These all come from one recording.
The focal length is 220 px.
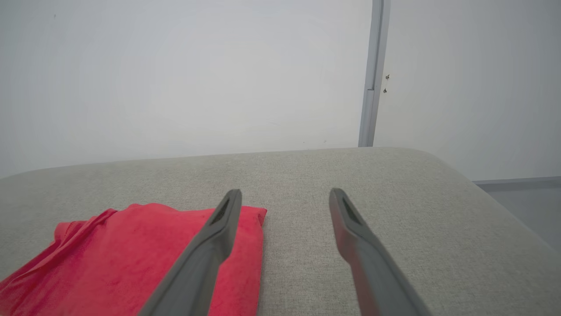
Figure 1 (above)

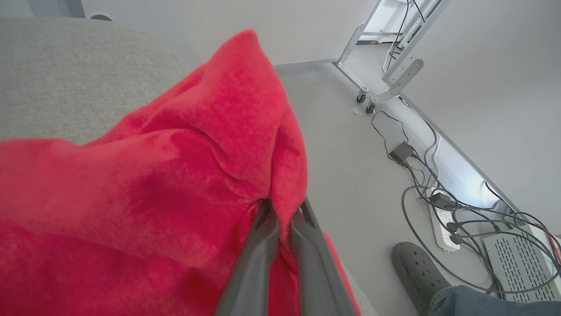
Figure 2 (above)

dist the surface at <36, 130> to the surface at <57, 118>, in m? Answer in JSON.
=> {"estimate_m": 0.018}
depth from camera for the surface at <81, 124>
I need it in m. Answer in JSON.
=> {"estimate_m": 0.177}
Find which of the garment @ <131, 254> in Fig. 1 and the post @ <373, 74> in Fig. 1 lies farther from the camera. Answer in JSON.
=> {"estimate": "post"}
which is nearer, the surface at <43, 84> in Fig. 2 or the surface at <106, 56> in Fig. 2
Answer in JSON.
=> {"estimate": "surface at <43, 84> in Fig. 2"}
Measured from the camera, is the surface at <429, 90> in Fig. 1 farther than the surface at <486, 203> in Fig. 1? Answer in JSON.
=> {"estimate": true}
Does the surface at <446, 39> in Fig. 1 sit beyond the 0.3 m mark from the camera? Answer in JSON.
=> {"estimate": true}
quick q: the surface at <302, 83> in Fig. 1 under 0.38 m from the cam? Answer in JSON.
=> {"estimate": false}
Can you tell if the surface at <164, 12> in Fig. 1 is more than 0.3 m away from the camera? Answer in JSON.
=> {"estimate": true}
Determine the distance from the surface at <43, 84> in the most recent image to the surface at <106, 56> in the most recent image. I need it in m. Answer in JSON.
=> {"estimate_m": 0.076}
